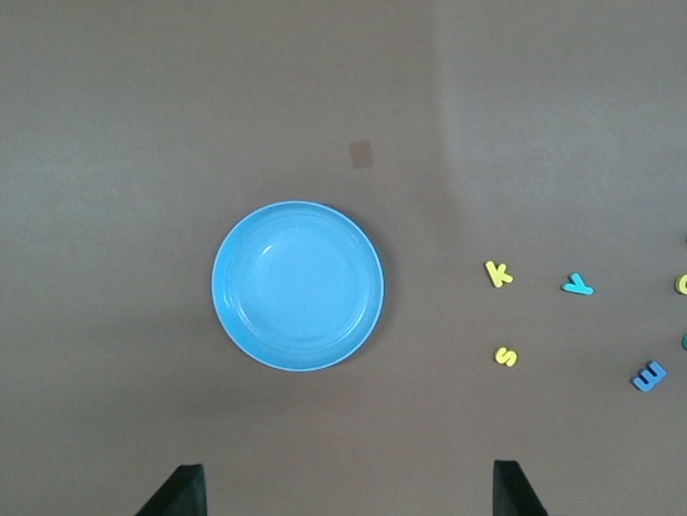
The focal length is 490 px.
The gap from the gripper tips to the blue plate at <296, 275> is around 42.7 centimeters.
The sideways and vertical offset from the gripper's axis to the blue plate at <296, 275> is 9.2 centimeters to the left and 4.1 centimeters up.
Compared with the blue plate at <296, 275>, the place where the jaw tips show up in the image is lower.
